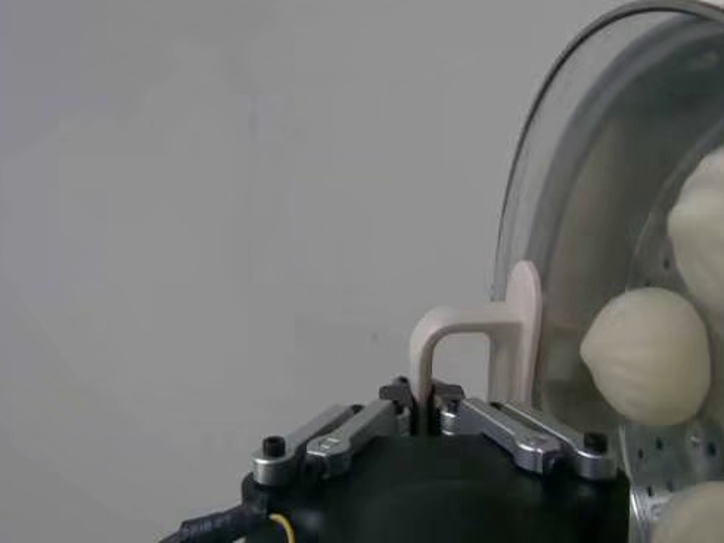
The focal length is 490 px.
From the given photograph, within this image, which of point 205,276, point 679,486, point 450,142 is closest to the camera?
point 679,486

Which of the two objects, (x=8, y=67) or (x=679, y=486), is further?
(x=8, y=67)

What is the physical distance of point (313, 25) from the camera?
48.6cm

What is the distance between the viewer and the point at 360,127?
1.641 feet

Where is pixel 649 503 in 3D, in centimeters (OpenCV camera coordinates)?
(17.5, 14.1, 28.0)

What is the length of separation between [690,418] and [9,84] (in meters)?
0.661

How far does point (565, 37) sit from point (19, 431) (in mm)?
741

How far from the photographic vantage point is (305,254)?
526mm

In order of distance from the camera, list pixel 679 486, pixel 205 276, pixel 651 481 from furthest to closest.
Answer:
pixel 205 276 > pixel 651 481 > pixel 679 486

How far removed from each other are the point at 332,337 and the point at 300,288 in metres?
0.065

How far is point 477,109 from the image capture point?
49.2 cm

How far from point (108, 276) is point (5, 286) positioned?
116 mm

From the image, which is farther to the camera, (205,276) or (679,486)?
(205,276)

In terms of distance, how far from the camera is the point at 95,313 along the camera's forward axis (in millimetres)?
553

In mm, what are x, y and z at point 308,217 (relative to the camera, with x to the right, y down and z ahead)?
(-55, -57, 519)

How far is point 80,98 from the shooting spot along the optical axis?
0.517 meters

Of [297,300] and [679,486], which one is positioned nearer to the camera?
[679,486]

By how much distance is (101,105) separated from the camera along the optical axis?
20.35 inches

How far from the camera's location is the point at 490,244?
515mm

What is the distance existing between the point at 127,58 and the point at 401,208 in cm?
31.8

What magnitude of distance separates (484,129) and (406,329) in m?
0.229

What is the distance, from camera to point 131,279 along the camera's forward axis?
21.46 inches

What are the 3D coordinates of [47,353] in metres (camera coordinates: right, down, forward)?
(-0.352, 0.092, 0.564)
